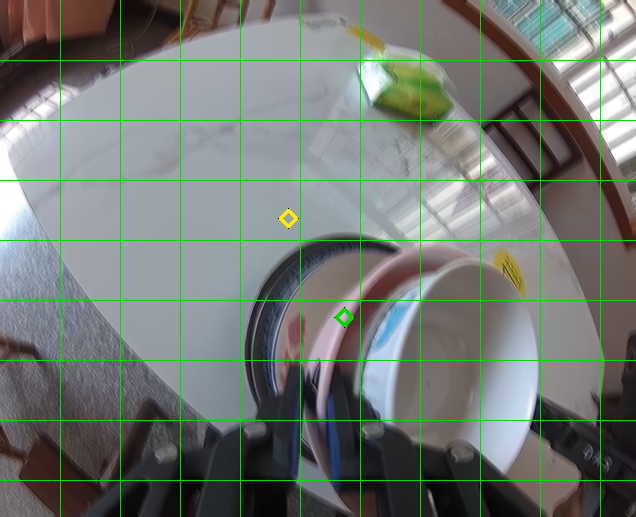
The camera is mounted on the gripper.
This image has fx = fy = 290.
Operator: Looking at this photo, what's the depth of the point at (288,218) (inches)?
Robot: 10.2 in
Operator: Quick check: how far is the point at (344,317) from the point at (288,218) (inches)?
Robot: 6.6 in
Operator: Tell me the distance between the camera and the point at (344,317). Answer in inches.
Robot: 4.1 in
